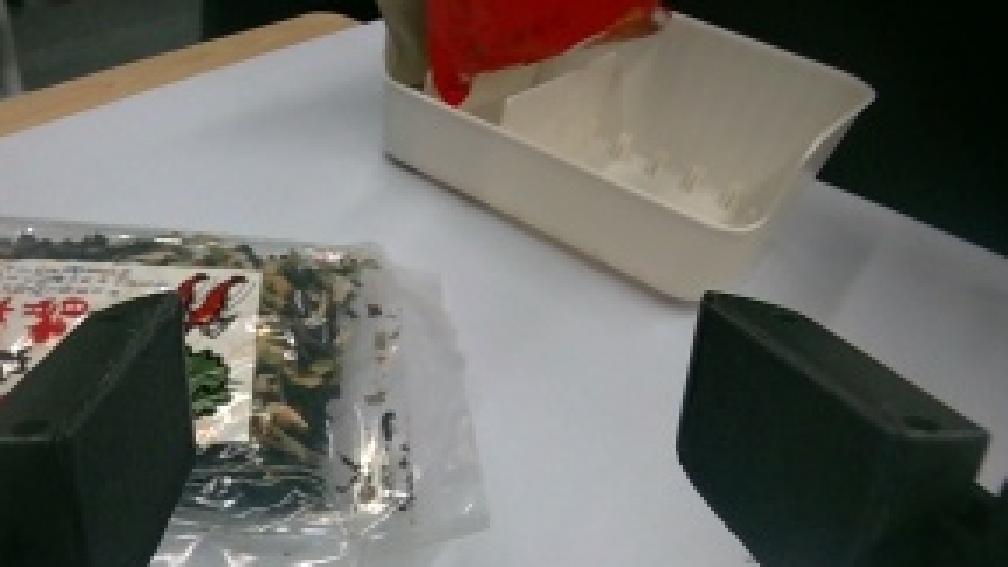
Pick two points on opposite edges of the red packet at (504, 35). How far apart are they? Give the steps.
Actual size ≈ 11.0 cm
Endpoints: (428, 35), (624, 35)
Apparent size = 624 - 428 = 196 px
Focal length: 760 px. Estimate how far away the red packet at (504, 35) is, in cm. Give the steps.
Distance from the camera = focal length * actual size / apparent size = 760 * 11.0 / 196 = 42.7 cm
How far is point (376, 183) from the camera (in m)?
0.433
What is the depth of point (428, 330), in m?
0.317
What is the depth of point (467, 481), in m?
0.255
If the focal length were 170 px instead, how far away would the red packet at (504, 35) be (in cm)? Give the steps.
Distance from the camera = focal length * actual size / apparent size = 170 * 11.0 / 196 = 9.5 cm
